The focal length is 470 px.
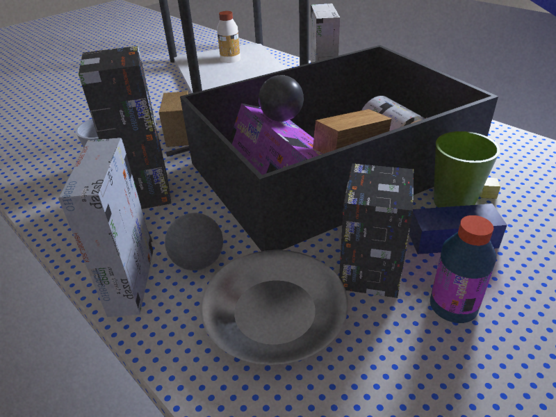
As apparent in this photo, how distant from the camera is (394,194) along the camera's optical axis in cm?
47.6

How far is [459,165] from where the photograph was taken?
1.935 feet

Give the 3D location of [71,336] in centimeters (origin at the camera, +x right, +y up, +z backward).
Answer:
(-74.0, -45.7, -167.5)

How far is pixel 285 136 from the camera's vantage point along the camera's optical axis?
645mm

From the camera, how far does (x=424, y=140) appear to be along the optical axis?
63.0 cm

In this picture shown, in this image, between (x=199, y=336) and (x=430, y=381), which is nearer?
(x=430, y=381)

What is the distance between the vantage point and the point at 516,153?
0.762 metres

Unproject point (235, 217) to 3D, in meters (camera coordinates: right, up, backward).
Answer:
(-0.060, -0.013, -0.658)

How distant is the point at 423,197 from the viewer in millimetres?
680

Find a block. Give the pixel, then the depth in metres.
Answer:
(447, 223), 0.573 metres

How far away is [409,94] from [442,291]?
0.428 metres

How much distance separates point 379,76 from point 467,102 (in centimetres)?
20.5

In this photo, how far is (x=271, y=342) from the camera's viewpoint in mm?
489

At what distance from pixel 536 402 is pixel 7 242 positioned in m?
2.204

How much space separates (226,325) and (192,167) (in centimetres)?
33.9

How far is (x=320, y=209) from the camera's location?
0.599 m

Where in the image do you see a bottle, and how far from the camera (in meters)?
(463, 271), 0.458 meters

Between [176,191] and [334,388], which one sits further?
[176,191]

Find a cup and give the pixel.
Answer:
(462,174)

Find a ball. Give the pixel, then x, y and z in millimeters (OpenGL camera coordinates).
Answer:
(194, 241), at (-96, -38, -537)

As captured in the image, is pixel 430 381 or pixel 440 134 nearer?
pixel 430 381
